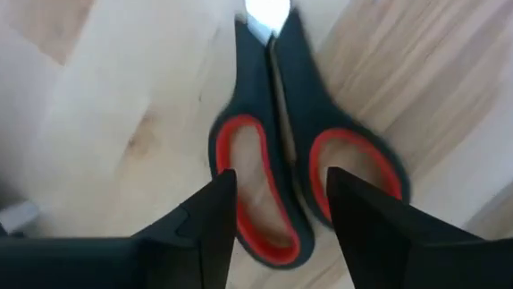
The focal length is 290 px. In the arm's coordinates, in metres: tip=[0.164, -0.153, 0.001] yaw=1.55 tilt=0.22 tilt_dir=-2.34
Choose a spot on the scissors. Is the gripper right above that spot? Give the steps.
Scissors: pixel (273, 146)
Where the gripper would land: (283, 171)
Error right in the image ~ -0.004 m
Error up in the image ~ 0.011 m
Image right, in the arm's axes = (cos(yaw), sin(yaw)) = (cos(1.55), sin(1.55)) = (0.021, 1.000)
Image up, in the arm's axes = (-sin(yaw), cos(yaw)) = (-1.000, 0.021)
Move = error right * image right + error up * image up = -0.004 * (0.021, 1.000) + 0.011 * (-1.000, 0.021) = (-0.011, -0.004) m
New position = tip + move = (0.164, -0.153) + (-0.011, -0.004) = (0.153, -0.157) m
Distance to move = sqrt((-0.011)**2 + (-0.004)**2) = 0.012 m
Lined up (within 0.02 m)? 0.012 < 0.02, so yes
